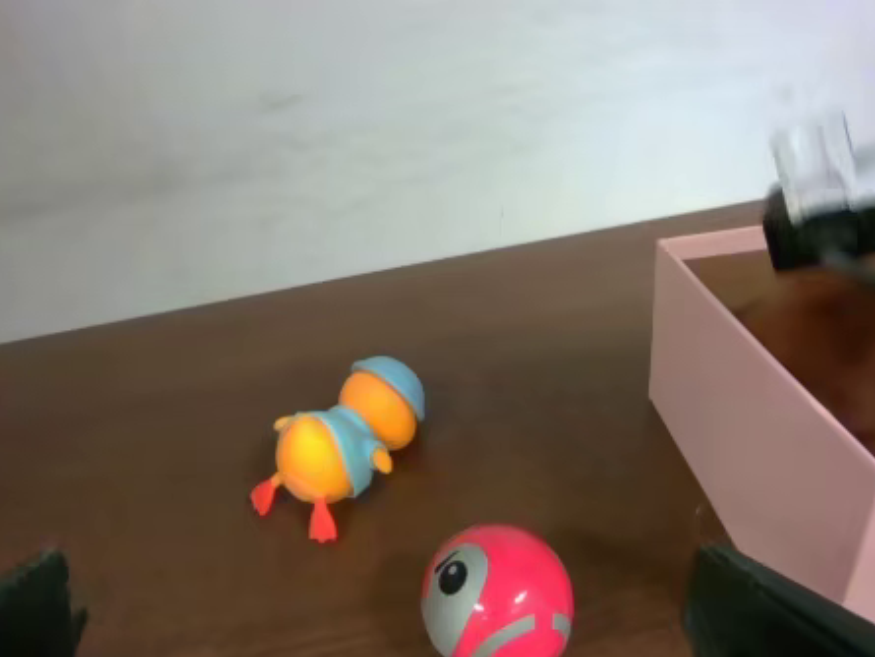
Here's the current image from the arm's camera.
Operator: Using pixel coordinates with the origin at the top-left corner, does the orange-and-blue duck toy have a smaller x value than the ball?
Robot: Yes
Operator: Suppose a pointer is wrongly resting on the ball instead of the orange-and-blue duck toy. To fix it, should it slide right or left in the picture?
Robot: Left
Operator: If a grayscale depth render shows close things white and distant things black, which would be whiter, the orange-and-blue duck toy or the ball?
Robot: The ball
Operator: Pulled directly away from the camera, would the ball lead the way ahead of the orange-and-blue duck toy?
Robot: No
